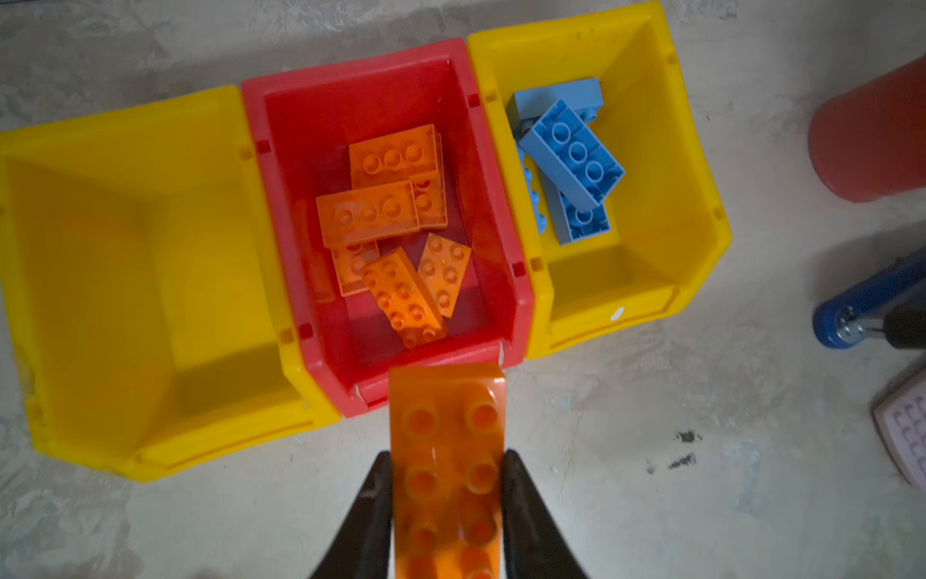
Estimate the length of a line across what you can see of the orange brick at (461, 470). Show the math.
Actual size ≈ 2.8 cm
Edges: (392, 470), (501, 470)
Size in pixels = 501 - 392 = 109 px
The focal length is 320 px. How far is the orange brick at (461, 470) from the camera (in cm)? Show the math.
Depth = focal length · actual size / size in pixels = 320 · 2.8 / 109 = 8.2 cm
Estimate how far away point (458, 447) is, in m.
0.08
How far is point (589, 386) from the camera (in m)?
0.25
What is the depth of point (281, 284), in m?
0.16
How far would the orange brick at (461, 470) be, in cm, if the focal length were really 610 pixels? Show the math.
Depth = focal length · actual size / size in pixels = 610 · 2.8 / 109 = 15.7 cm
